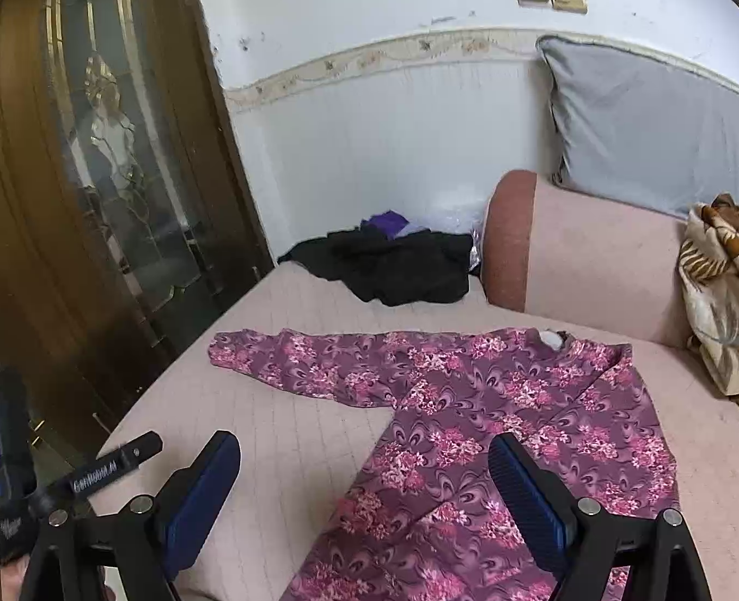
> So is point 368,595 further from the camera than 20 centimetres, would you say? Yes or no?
Yes.
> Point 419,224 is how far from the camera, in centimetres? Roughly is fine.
It's roughly 89 centimetres from the lens.
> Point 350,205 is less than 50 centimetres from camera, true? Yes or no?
No.
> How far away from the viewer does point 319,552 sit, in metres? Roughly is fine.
It's roughly 0.27 metres from the lens.
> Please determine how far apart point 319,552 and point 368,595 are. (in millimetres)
It's about 71 millimetres.
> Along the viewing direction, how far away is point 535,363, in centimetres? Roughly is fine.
That's 46 centimetres.
